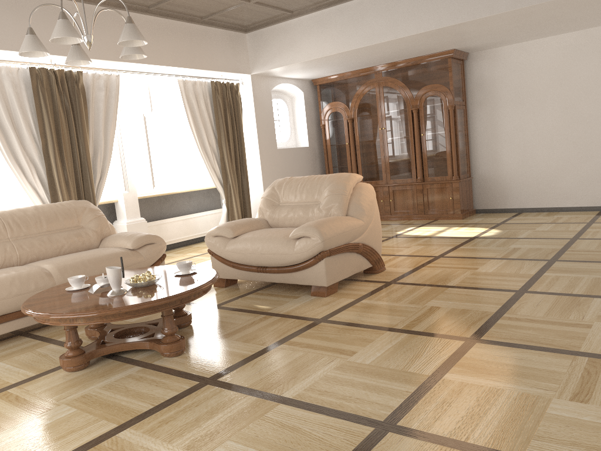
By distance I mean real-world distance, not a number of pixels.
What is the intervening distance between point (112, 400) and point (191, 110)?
15.9 feet

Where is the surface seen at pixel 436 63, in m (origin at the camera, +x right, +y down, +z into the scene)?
(1.88, -2.23, 7.16)

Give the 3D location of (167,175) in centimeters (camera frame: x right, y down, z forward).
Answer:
(-189, -71, 741)

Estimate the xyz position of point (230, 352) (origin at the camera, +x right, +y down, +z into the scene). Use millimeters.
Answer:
(-400, 731, 2993)

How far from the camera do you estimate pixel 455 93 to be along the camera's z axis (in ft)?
23.6

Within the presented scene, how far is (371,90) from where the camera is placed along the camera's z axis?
7.81 meters

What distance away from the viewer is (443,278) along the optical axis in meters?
4.15

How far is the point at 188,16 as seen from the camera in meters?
6.24

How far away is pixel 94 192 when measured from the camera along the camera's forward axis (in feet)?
17.9

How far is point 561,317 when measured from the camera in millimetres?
2999

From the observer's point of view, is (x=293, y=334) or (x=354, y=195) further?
(x=354, y=195)

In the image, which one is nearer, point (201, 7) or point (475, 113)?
point (201, 7)

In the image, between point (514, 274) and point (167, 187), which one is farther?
point (167, 187)

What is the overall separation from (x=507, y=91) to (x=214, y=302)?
17.3ft

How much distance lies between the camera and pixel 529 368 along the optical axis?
239cm

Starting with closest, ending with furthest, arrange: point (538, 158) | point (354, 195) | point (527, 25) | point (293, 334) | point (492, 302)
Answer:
point (293, 334) < point (492, 302) < point (354, 195) < point (527, 25) < point (538, 158)

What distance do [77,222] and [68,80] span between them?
165 centimetres

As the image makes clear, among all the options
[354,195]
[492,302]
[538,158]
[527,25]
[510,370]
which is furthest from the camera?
[538,158]

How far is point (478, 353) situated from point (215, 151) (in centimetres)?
511

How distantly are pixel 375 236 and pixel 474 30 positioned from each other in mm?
3019

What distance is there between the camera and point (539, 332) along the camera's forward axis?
2.81m

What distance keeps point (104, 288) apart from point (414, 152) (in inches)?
212

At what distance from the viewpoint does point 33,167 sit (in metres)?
5.05
